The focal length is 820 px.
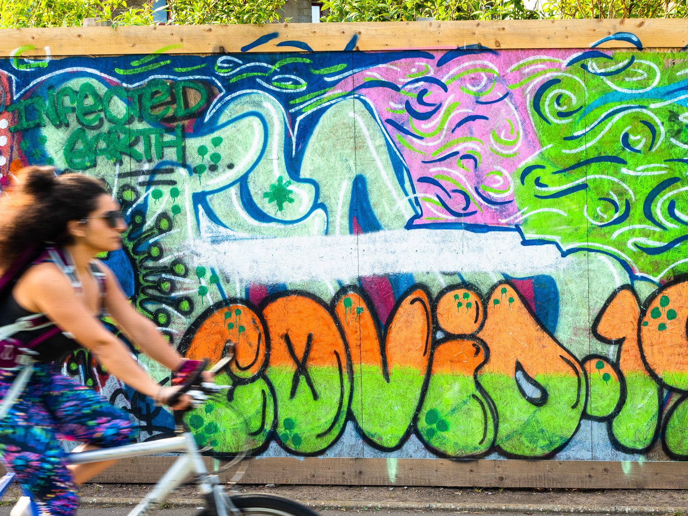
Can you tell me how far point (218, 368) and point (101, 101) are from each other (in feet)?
10.7

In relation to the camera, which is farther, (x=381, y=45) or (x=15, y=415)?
(x=381, y=45)

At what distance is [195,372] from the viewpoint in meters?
2.62

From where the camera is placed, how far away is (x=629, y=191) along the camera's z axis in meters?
5.10

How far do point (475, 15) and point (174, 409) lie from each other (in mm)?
4269

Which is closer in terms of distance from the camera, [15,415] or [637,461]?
[15,415]

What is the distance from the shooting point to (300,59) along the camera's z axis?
5.29 meters

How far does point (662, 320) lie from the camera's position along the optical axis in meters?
5.06

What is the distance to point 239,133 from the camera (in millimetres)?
5325

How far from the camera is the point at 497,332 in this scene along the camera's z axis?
5164 millimetres

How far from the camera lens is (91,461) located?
276 centimetres

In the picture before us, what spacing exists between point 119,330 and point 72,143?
1.25 meters

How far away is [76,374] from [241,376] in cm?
110

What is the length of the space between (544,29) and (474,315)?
6.03ft

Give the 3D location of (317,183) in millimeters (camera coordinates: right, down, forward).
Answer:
(-166, -476, 5301)

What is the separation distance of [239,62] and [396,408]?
2.44m

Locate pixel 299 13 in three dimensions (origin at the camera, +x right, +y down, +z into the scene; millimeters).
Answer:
(-1434, -7850, 26659)

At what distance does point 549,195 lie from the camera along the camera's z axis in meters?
5.15

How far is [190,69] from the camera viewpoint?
17.5 ft

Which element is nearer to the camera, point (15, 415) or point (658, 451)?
point (15, 415)

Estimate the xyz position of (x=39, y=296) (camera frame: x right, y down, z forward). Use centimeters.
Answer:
(-94, 12, 257)
